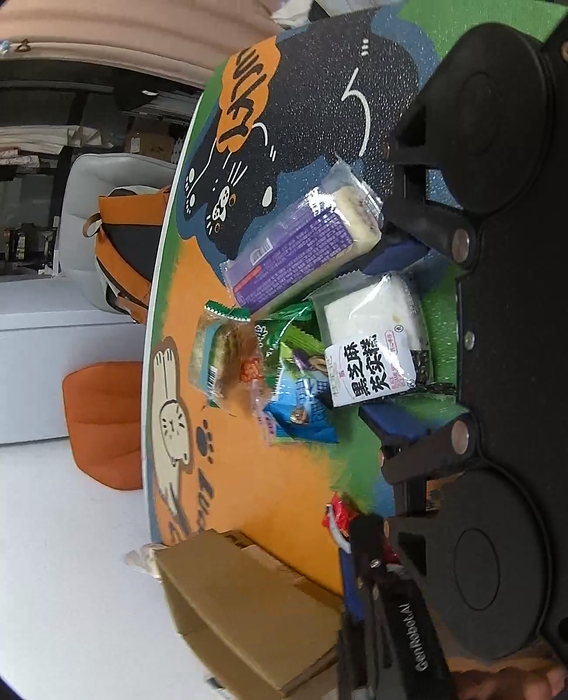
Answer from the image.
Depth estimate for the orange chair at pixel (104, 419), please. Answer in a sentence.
In this image, the depth of the orange chair at pixel (104, 419) is roughly 101.7 centimeters.

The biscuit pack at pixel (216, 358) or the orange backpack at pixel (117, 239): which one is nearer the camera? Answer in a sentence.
Of the biscuit pack at pixel (216, 358) and the orange backpack at pixel (117, 239), the lower depth value goes to the biscuit pack.

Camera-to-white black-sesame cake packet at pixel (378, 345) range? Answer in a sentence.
The distance from the camera to the white black-sesame cake packet at pixel (378, 345) is 12.9 centimeters.

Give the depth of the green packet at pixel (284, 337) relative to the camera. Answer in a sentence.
The camera sees the green packet at pixel (284, 337) at a depth of 18.3 centimeters.

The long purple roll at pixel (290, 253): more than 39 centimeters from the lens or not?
no

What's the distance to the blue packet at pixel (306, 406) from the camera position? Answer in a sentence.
The distance from the camera to the blue packet at pixel (306, 406) is 17.1 centimeters.

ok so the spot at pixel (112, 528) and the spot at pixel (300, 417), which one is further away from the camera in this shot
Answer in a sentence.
Out of the spot at pixel (112, 528) and the spot at pixel (300, 417), the one further from the camera is the spot at pixel (112, 528).

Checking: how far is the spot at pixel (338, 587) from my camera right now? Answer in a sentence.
Along the camera's viewing axis, the spot at pixel (338, 587) is 20.7 centimeters out.

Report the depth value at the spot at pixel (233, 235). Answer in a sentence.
In camera coordinates, the spot at pixel (233, 235) has a depth of 28.9 centimeters.

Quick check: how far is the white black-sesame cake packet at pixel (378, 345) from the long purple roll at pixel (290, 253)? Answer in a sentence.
The segment joining the white black-sesame cake packet at pixel (378, 345) and the long purple roll at pixel (290, 253) has a length of 8.7 centimeters.

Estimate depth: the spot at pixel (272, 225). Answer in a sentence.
The camera depth at the spot at pixel (272, 225) is 19.5 centimeters.

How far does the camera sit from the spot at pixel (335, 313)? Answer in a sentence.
The camera sees the spot at pixel (335, 313) at a depth of 14.9 centimeters.

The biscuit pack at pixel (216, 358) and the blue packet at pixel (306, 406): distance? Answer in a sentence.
In the real scene, the biscuit pack at pixel (216, 358) and the blue packet at pixel (306, 406) are separated by 9.1 centimeters, point to point.

